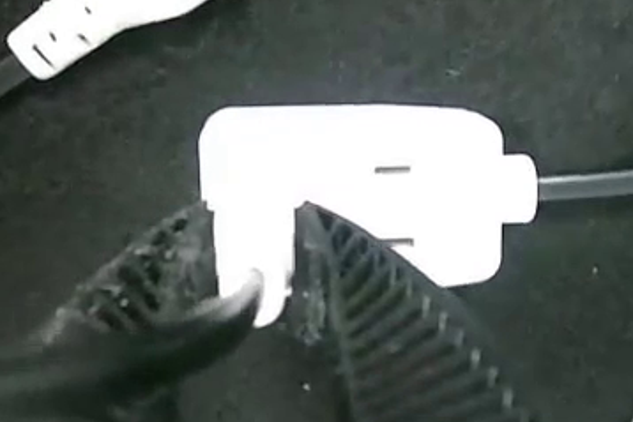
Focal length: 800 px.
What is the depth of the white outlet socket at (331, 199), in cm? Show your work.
Actual span ~ 5.8 cm
Endpoints: (215, 223), (532, 160)
Span in pixels = sqrt((532 - 215)**2 + (223 - 160)**2) = 323 px
Depth = focal length * actual span / span in pixels = 800 * 5.8 / 323 = 14.4 cm
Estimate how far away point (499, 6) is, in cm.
14.0
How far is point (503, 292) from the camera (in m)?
0.151
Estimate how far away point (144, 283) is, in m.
0.110
